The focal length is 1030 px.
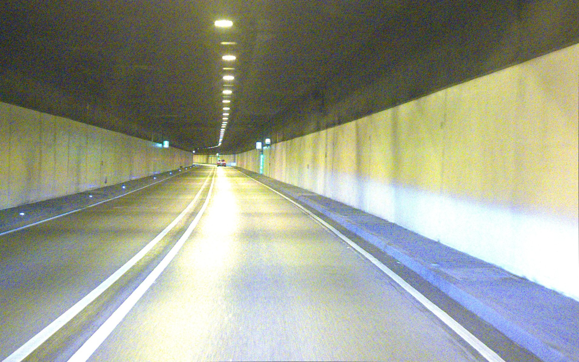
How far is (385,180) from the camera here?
2601cm

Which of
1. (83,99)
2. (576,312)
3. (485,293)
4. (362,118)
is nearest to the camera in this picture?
(576,312)

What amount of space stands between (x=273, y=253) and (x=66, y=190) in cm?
1973

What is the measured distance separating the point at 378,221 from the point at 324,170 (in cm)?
2150

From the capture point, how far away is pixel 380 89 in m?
27.7

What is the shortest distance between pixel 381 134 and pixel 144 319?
1814 centimetres

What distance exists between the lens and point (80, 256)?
16.2 meters

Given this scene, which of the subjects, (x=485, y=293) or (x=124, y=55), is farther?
(x=124, y=55)

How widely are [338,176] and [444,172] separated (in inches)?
812

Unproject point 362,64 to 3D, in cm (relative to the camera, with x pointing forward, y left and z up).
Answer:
(3237, -235, 351)

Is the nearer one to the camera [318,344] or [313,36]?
[318,344]

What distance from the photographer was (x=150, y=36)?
28834mm

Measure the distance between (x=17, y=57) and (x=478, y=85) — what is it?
48.5 ft

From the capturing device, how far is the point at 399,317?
10.2 meters

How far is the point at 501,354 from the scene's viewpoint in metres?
8.16

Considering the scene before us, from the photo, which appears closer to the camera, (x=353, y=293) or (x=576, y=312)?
(x=576, y=312)

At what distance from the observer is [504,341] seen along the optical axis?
29.2 feet

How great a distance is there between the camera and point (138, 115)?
61.0m

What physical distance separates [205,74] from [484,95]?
27.6 metres

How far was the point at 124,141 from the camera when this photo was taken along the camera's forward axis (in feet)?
176

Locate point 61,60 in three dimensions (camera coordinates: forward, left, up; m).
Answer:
(33.07, 7.22, 3.71)

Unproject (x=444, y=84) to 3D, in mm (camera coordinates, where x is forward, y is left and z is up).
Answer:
(18679, -2836, 1659)

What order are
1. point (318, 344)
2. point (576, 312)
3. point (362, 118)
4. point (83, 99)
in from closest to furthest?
point (318, 344), point (576, 312), point (362, 118), point (83, 99)
